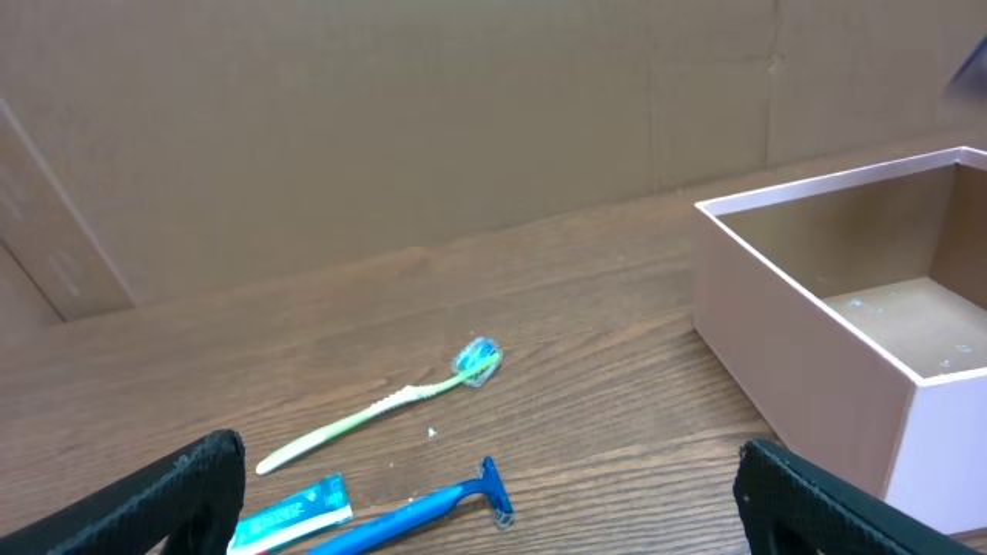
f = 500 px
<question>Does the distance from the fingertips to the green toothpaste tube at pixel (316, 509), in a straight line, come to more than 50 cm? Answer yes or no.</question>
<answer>No</answer>
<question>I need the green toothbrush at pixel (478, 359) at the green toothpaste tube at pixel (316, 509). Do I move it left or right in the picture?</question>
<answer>Left</answer>
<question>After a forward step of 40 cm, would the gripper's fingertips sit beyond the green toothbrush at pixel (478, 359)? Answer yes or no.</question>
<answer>Yes</answer>
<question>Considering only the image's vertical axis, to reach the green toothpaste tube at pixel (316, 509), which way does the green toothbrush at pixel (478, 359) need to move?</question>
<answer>Down</answer>
